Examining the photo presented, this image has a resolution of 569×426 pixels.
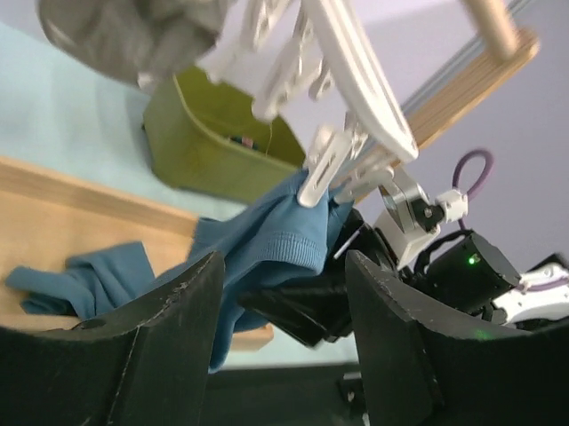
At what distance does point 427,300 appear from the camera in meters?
0.092

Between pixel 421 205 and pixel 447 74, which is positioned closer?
pixel 421 205

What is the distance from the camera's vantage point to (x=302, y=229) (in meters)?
0.232

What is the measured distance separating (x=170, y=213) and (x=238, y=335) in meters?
0.232

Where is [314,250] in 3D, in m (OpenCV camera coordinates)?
(0.017, 0.025, 0.230)

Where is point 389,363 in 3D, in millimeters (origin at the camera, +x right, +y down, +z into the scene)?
(25, 37, 84)

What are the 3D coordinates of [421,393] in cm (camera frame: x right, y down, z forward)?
(2.6, 3.5, 6.6)

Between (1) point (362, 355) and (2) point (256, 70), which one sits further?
(2) point (256, 70)

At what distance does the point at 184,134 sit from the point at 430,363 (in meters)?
0.657

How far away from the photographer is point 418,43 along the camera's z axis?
1.025 metres

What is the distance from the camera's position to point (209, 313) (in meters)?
0.124

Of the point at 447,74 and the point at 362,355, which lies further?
the point at 447,74

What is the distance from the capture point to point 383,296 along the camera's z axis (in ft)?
0.303

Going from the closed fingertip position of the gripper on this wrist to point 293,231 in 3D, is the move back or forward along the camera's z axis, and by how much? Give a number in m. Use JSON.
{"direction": "forward", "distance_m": 0.080}

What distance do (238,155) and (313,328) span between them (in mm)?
483

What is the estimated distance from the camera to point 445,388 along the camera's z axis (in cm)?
5.9

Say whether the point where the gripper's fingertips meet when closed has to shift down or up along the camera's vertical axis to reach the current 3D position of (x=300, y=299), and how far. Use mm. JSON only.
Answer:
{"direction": "down", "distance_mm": 49}

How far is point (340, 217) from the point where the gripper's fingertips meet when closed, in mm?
166

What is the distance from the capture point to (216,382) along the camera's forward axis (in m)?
0.506

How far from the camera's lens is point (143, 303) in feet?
0.295

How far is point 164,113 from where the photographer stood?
707 millimetres

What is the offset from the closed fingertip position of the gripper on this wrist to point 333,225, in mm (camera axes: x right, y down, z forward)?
(42, -7, 157)

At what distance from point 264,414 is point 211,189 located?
0.451 meters

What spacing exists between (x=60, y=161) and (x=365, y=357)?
624 millimetres

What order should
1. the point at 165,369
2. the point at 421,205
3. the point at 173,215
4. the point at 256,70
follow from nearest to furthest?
the point at 165,369, the point at 421,205, the point at 173,215, the point at 256,70

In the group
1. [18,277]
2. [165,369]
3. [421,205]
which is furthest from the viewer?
[18,277]

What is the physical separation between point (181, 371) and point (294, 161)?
34.87 inches
